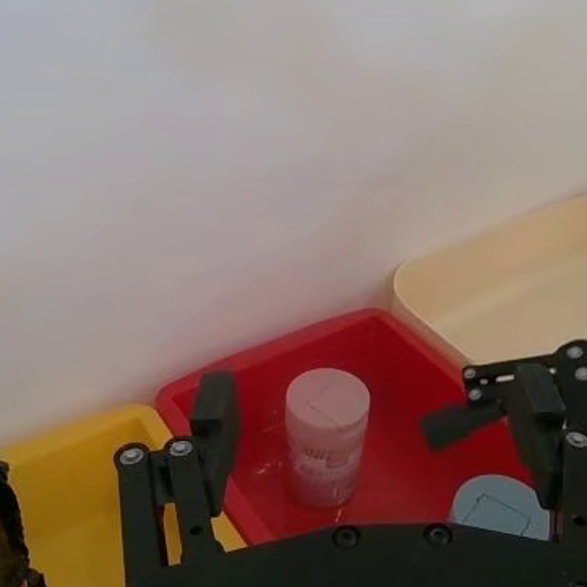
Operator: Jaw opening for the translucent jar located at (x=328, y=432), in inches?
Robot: roughly 1.8 in
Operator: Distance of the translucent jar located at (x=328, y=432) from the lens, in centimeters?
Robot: roughly 36.7 cm
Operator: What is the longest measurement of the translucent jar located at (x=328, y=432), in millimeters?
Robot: roughly 90 mm
